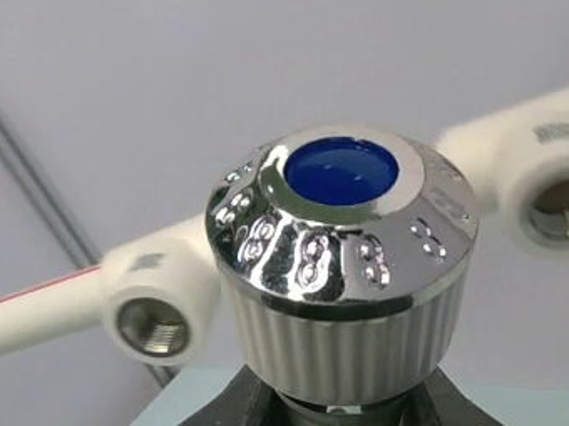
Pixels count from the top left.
Compute the depth of the faucet at pixel [342, 271] in camera coordinates. In millimeters, please. Reply in plain English. About 81 millimeters.
Compute the depth of the spot at [171, 137] in camera coordinates. In millimeters, please. Reply in plain English. About 742 millimeters.
Compute the depth of the spot at [184, 22] in camera coordinates. In millimeters, please. Reply in plain English. About 643 millimeters.
Compute the depth of the spot at [208, 106] in camera coordinates. In millimeters, please. Reply in plain English. About 686 millimeters.
Compute the depth of the spot at [151, 370] in camera coordinates. In millimeters, please. Reply in plain English. About 1033 millimeters.
Compute the depth of the spot at [447, 299] in camera coordinates. In millimeters, please. Reply in plain English. About 86 millimeters.
What's the camera's distance to the spot at [563, 169] in millimeters? Reply in plain English. Roughly 191 millimeters from the viewpoint.
